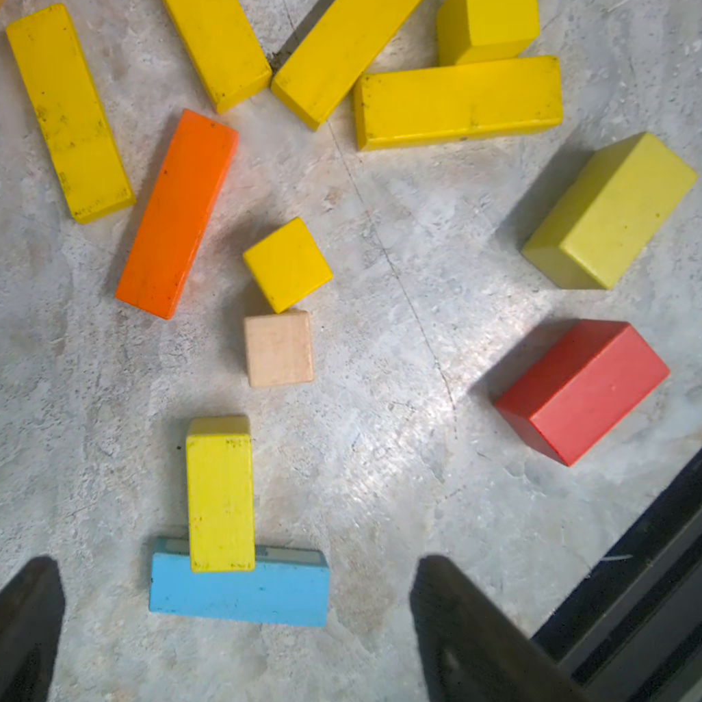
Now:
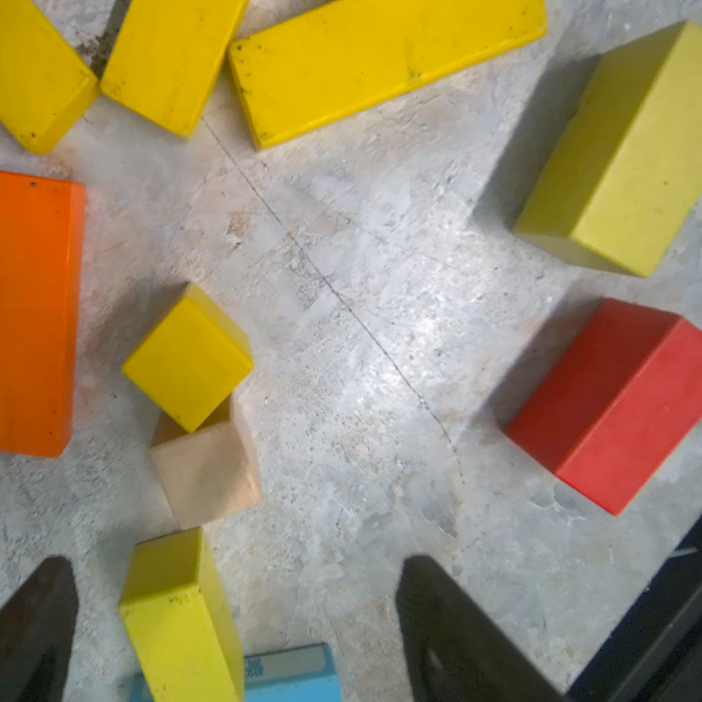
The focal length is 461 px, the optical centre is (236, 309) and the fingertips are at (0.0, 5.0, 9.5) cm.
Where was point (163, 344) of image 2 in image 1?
[275, 245]
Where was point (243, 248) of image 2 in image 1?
[332, 212]
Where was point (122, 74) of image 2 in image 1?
[290, 74]
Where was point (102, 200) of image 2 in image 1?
[246, 154]
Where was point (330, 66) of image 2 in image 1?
[421, 104]
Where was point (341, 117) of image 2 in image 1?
[420, 141]
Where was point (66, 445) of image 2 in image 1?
[171, 317]
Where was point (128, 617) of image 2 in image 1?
[191, 449]
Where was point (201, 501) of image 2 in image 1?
[271, 367]
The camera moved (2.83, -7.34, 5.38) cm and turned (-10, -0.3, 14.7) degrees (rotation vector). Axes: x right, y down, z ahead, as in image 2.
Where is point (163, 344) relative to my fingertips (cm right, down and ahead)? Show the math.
Same point in image 1: (275, 245)
Lens distortion: small
With the camera's turn undone = (275, 245) rotated by (10, 0.3, -14.7) degrees = (250, 152)
Disparity in y = 152 − 344 = -192 px
Pixels from centre = 152 − 309 = -157 px
Depth = (focal length × move down − pixels from centre × move ahead) ÷ disparity = (461 × (-7.34) − (-157) × 5.38) ÷ (-192) = (-3383.74 − (-844.66)) ÷ (-192) = -2539.08 ÷ (-192) = 13.2 cm
Right of the camera = (x − centre x) × depth ÷ focal length = (163 − 236) × 13.2 ÷ 461 = -2.1 cm
Down from the camera = (y − centre y) × depth ÷ focal length = (344 − 309) × 13.2 ÷ 461 = 1.0 cm
Offset = (right, down, depth) − fingertips = (-2.1, 1.0, 13.2) − (0.0, 5.0, 9.5) = (-2.1, -4.0, 3.7) cm
Would closing now pinch that exact spot? no
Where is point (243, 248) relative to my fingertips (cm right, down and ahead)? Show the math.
Same point in image 1: (332, 212)
Lens distortion: small
With the camera's turn undone = (332, 212) rotated by (10, 0.3, -14.7) degrees = (300, 101)
Disparity in y = 101 − 248 = -147 px
Pixels from centre = 101 − 309 = -208 px
Depth = (focal length × move down − pixels from centre × move ahead) ÷ disparity = (461 × (-7.34) − (-208) × 5.38) ÷ (-147) = (-3383.74 − (-1119.04)) ÷ (-147) = -2264.7 ÷ (-147) = 15.4 cm
Right of the camera = (x − centre x) × depth ÷ focal length = (243 − 236) × 15.4 ÷ 461 = 0.2 cm
Down from the camera = (y − centre y) × depth ÷ focal length = (248 − 309) × 15.4 ÷ 461 = -2.0 cm
Offset = (right, down, depth) − fingertips = (0.2, -2.0, 15.4) − (0.0, 5.0, 9.5) = (0.2, -7.0, 5.9) cm
Would closing now pinch that exact spot? no
